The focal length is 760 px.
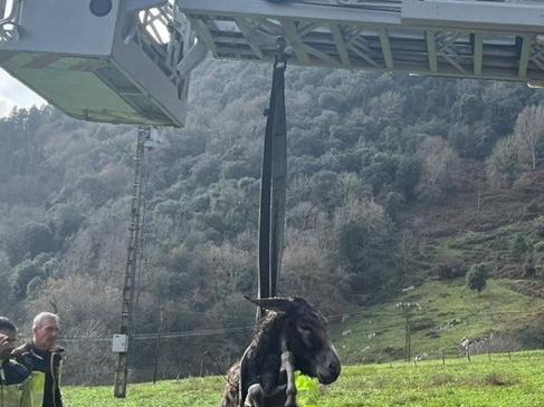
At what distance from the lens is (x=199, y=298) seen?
3480 centimetres

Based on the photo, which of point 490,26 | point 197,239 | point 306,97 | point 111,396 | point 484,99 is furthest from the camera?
point 484,99

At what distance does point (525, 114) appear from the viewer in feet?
234

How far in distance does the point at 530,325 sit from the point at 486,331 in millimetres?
4284

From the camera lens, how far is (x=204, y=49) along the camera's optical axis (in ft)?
28.3

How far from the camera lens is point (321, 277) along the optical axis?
28374 millimetres

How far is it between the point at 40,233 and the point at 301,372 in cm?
4265

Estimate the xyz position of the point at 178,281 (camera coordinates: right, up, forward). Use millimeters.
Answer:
(-4066, -3553, 35388)

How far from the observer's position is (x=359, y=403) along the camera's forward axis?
19919 millimetres

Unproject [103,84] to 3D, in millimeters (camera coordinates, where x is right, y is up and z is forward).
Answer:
(-1557, 1126, 7793)

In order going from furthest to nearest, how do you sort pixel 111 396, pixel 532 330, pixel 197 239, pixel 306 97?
pixel 532 330
pixel 197 239
pixel 306 97
pixel 111 396

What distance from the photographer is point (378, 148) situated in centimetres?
3691

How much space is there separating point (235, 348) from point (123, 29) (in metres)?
27.6

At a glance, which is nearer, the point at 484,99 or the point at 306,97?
the point at 306,97

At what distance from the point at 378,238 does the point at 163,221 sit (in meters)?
10.9

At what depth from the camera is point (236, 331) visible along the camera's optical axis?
112 ft

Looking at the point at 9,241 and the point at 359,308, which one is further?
the point at 9,241

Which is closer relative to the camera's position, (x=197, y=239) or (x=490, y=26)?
(x=490, y=26)

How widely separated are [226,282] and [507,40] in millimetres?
26360

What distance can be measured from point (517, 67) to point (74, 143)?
1967 inches

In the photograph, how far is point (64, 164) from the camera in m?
53.9

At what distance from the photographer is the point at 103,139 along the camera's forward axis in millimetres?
50087

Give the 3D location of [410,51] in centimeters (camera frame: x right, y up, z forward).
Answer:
(145, 158, 791)
